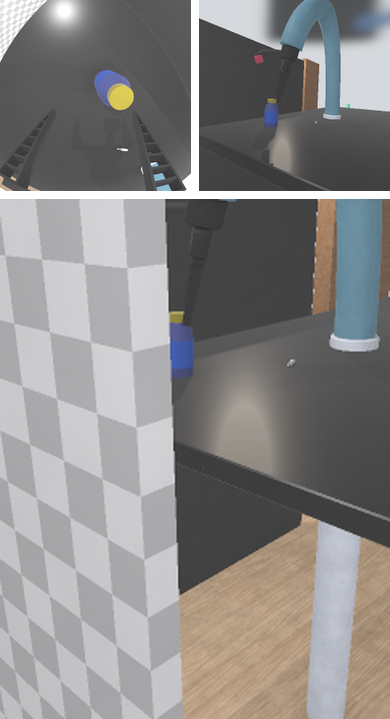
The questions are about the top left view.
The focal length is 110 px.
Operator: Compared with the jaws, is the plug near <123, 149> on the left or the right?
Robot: Right
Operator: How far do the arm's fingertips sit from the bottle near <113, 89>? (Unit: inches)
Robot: 1.4 in
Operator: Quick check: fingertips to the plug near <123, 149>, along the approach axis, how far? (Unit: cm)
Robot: 7.5 cm
